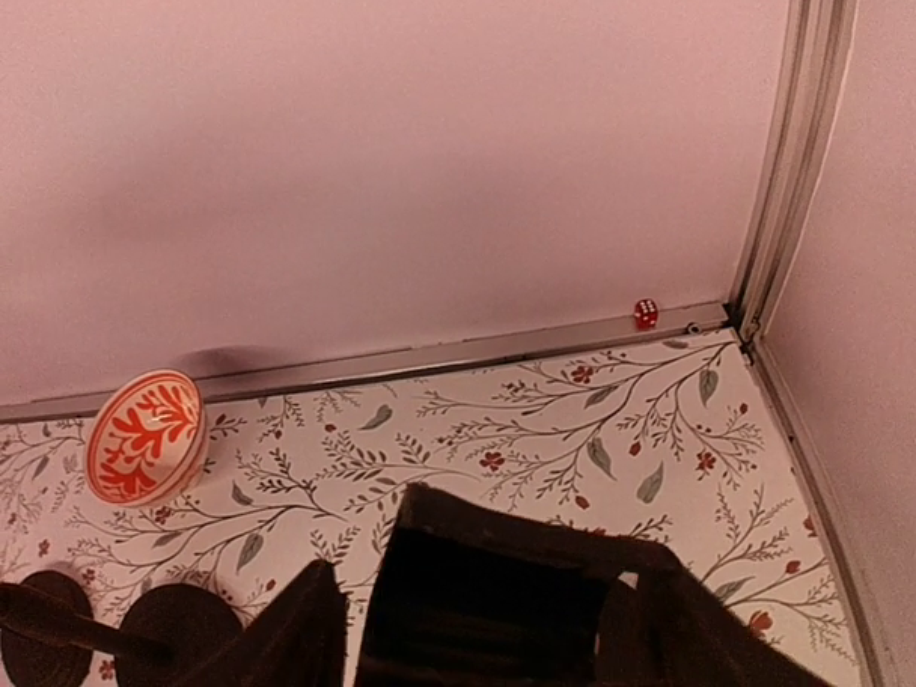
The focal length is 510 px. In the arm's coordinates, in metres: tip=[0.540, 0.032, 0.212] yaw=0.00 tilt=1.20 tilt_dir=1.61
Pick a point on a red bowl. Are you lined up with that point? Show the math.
Red bowl: pixel (148, 437)
Going straight down, the gripper lands at: (532, 667)
Error right in the image ≈ -0.298 m
Error up in the image ≈ 0.150 m
Image right, in the arm's axes = (cos(yaw), sin(yaw)) = (cos(0.00), sin(0.00)) = (1.000, 0.000)
Image up, in the arm's axes = (-sin(yaw), cos(yaw)) = (0.000, 1.000)
Move = error right · image right + error up · image up = -0.298 · (1.000, 0.000) + 0.150 · (0.000, 1.000) = (-0.298, 0.150) m
Target = tip + move = (0.540, 0.032) + (-0.298, 0.150) = (0.242, 0.182) m
Length of the move = √((-0.298)² + 0.150²) = 0.334 m
Lined up (within 0.02 m)? 0.334 ≥ 0.02, so no
